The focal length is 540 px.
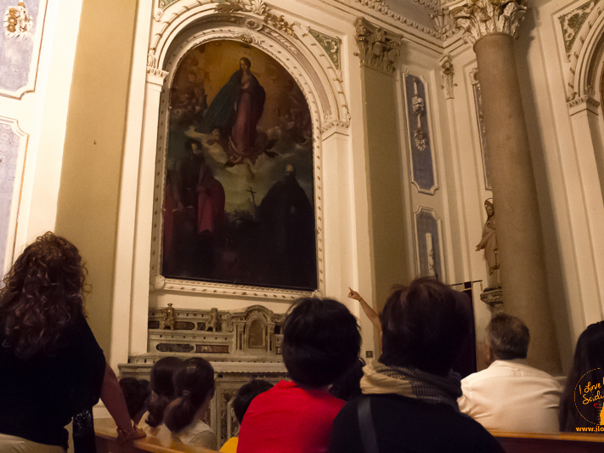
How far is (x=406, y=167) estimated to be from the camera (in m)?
9.48

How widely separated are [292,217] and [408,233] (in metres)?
2.08

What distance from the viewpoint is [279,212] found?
8224 millimetres

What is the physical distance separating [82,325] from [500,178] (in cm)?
724

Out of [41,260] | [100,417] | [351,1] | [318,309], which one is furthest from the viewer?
[351,1]

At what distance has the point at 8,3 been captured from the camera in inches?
268

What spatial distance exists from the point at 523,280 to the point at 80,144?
618 centimetres

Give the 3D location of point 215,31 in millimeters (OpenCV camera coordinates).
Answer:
(-1339, -3025, 8454)

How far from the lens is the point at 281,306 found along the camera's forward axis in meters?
7.82

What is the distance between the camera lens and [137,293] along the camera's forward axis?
6.70 metres

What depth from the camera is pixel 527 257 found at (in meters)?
7.77

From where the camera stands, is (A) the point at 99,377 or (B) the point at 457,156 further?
(B) the point at 457,156

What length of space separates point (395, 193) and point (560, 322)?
3205 mm

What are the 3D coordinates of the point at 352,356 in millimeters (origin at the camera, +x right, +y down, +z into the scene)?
(174, 442, 1846)

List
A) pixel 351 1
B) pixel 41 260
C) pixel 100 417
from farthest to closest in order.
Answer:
pixel 351 1
pixel 100 417
pixel 41 260

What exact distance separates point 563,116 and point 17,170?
7.95 metres

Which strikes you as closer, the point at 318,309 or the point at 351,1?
the point at 318,309

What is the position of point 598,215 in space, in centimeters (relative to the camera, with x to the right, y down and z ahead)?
(444, -17, 802)

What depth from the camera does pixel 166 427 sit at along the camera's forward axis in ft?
9.56

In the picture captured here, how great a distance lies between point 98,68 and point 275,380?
4.59m

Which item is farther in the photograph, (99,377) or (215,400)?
(215,400)

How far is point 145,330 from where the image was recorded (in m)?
6.63

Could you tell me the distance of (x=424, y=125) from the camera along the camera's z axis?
9965 millimetres
